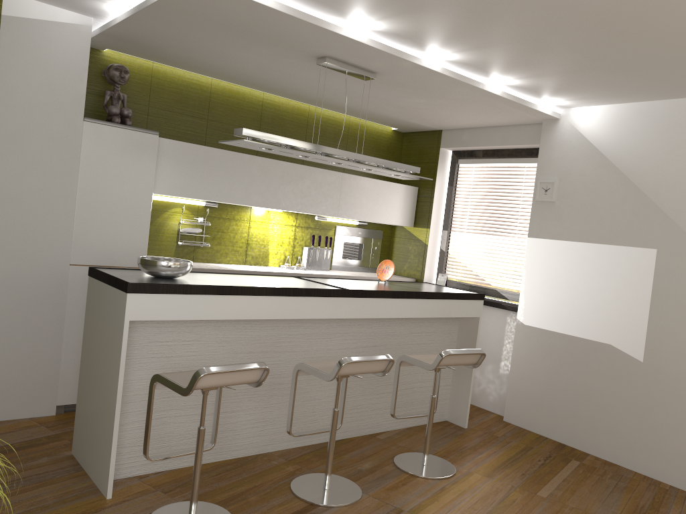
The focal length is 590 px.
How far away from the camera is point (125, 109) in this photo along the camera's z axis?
442 cm

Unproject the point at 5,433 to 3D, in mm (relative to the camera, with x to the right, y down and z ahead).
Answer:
(-2136, 1116, 3754)

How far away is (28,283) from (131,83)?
5.78ft

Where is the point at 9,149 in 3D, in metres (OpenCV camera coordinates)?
(-2.13, -0.69, 3.80)

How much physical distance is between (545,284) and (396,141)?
2.41 meters

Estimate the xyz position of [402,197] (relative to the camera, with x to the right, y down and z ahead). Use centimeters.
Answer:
(63, -62, 625)

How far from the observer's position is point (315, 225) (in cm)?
599

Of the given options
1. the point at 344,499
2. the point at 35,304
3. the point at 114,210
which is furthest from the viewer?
the point at 114,210

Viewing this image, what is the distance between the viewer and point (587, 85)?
424 cm

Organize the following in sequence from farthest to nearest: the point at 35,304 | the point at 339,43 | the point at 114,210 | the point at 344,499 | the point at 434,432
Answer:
the point at 434,432, the point at 114,210, the point at 35,304, the point at 339,43, the point at 344,499

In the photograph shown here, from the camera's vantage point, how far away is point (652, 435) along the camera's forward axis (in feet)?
14.1

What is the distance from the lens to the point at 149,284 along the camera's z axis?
3.09 meters

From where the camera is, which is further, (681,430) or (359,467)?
(681,430)

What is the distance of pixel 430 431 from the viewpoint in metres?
3.99

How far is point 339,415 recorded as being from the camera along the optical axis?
3.72m

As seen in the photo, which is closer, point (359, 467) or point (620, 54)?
point (620, 54)

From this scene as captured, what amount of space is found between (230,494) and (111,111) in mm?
2827

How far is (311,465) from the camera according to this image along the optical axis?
3814 mm

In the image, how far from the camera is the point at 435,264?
636 centimetres

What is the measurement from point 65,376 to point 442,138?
4148mm

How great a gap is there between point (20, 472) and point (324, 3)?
3070 millimetres

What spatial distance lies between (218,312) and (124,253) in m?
1.37

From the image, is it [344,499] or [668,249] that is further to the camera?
[668,249]
